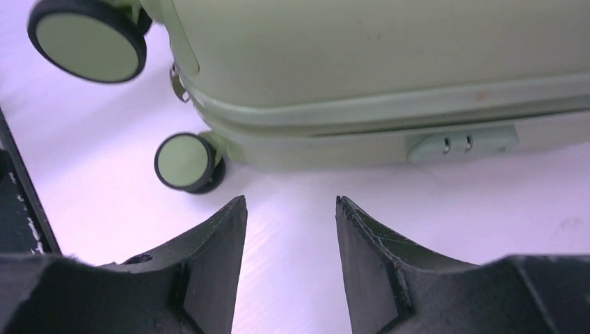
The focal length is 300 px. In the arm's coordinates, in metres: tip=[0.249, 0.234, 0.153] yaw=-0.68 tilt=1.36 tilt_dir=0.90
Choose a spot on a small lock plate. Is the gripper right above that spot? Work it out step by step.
Small lock plate: pixel (459, 144)
Where the gripper would land: (300, 257)
Offset right in the picture ≈ 0.111 m
Offset up in the picture ≈ 0.052 m
Picture right, in the arm's axes = (cos(yaw), sin(yaw)) = (cos(-0.68), sin(-0.68)) = (0.778, -0.629)
Picture up, in the arm's axes = (-sin(yaw), cos(yaw)) = (0.629, 0.778)
Move = offset right * picture right + offset up * picture up = 0.111 * (0.778, -0.629) + 0.052 * (0.629, 0.778) = (0.119, -0.029) m
Goal = tip + move = (0.249, 0.234) + (0.119, -0.029) = (0.368, 0.205) m
Length of the move = sqrt(0.119^2 + (-0.029)^2) = 0.122 m
Lined up (within 0.02 m)? 0.122 >= 0.02, so no
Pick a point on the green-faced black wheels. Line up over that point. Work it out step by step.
Green-faced black wheels: pixel (184, 161)
Where the gripper would land: (300, 257)
Offset right in the picture ≈ -0.100 m
Offset up in the picture ≈ 0.073 m
Picture right, in the arm's axes = (cos(yaw), sin(yaw)) = (cos(-0.68), sin(-0.68)) = (0.778, -0.629)
Picture up, in the arm's axes = (-sin(yaw), cos(yaw)) = (0.629, 0.778)
Move = offset right * picture right + offset up * picture up = -0.100 * (0.778, -0.629) + 0.073 * (0.629, 0.778) = (-0.032, 0.120) m
Goal = tip + move = (0.249, 0.234) + (-0.032, 0.120) = (0.217, 0.354) m
Length of the move = sqrt((-0.032)^2 + 0.120^2) = 0.124 m
Lined up before the move (within 0.02 m)? 0.124 >= 0.02, so no
